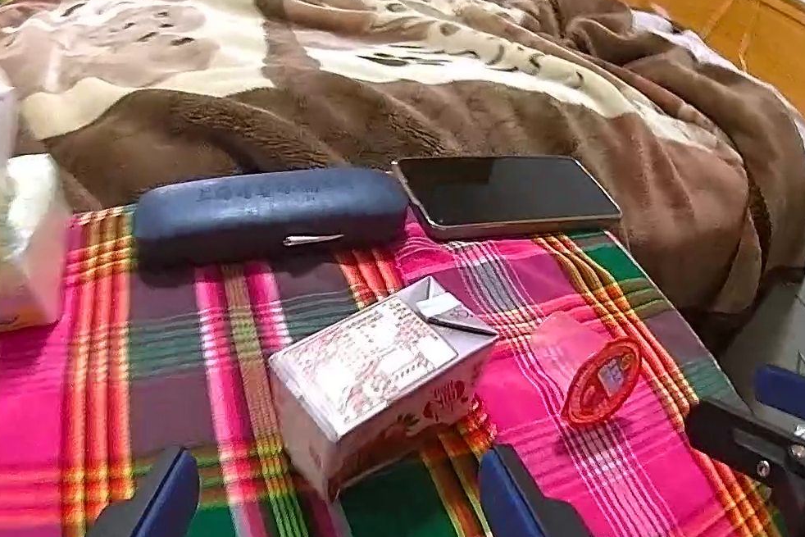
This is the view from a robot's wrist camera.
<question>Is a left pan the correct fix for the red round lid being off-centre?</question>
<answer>No</answer>
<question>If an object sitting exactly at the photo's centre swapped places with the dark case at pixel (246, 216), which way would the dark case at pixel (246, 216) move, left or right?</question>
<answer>Right</answer>
